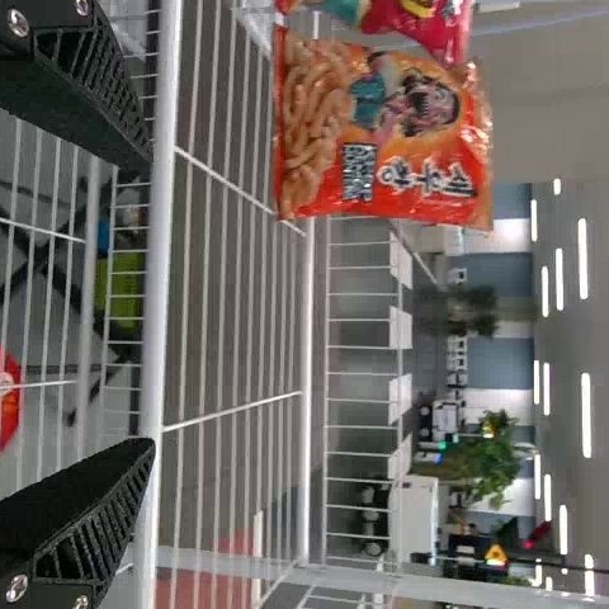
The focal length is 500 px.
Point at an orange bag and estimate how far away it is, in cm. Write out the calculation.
Position in the image: (383, 133)
Edges: (275, 122), (491, 134)
Size in pixels = √((491 - 275)² + (134 - 122)²) = 216 px
Actual size ≈ 19.9 cm
Distance from the camera = focal length × actual size / size in pixels = 500 × 19.9 / 216 = 46.1 cm
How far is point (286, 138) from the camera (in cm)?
44.3
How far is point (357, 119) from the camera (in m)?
0.444
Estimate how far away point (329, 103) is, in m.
0.441
